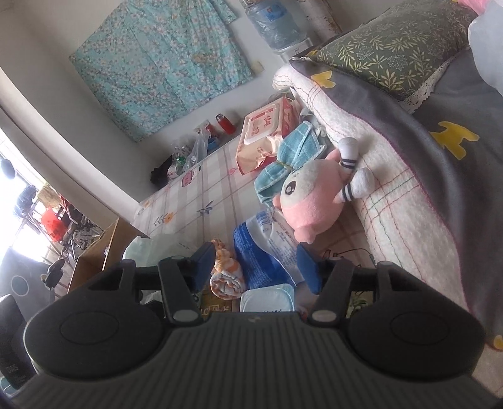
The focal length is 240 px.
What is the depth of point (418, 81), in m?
0.273
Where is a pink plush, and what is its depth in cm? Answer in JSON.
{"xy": [315, 192], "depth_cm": 24.4}
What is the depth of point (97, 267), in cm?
59.2
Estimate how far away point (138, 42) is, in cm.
137.7
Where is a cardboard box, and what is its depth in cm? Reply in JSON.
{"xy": [121, 233], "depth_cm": 46.8}
